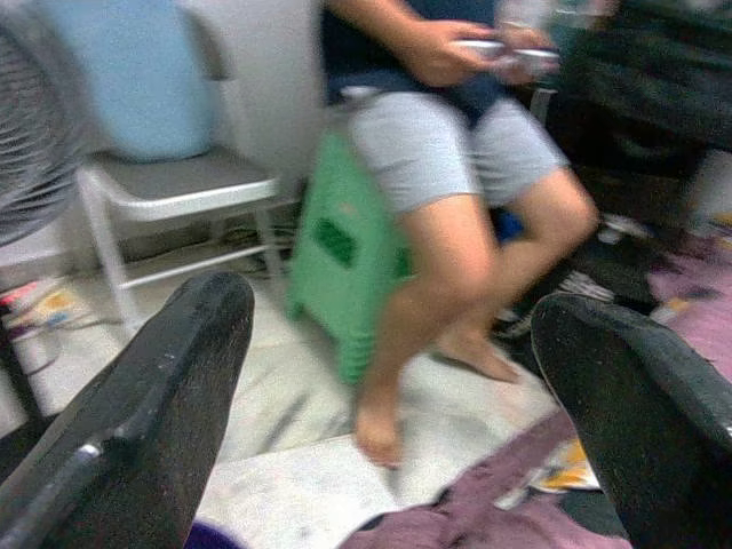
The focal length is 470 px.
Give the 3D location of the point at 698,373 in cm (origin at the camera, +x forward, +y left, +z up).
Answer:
(6.6, -4.7, -1.4)

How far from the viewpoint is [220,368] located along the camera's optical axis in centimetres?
8.3

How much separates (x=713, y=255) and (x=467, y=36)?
0.913 m

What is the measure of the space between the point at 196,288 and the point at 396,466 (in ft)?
3.131

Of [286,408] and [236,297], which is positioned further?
[286,408]

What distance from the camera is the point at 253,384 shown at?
106.2 cm

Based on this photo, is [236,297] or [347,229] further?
[347,229]

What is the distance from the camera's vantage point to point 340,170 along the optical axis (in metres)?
0.975

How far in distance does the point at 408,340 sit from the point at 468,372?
42.4 centimetres

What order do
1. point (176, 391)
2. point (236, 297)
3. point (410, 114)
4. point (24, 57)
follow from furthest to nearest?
point (410, 114)
point (24, 57)
point (236, 297)
point (176, 391)

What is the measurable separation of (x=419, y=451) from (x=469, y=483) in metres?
0.126

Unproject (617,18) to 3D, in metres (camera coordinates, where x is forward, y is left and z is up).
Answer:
(0.966, -0.526, 0.542)

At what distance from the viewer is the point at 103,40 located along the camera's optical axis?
3.126ft

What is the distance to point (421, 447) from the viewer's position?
1.006m

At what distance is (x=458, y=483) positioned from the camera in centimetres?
92.3

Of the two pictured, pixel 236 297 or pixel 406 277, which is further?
pixel 406 277

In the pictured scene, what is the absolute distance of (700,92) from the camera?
0.906m

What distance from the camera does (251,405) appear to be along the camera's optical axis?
101.5cm

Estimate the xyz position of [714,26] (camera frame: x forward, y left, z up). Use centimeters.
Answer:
(88.4, -66.6, 47.9)

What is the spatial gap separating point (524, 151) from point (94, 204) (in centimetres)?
87.8

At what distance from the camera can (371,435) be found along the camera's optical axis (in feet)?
3.183

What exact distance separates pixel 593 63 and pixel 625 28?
8.3cm

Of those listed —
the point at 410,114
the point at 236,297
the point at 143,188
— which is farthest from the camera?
the point at 143,188
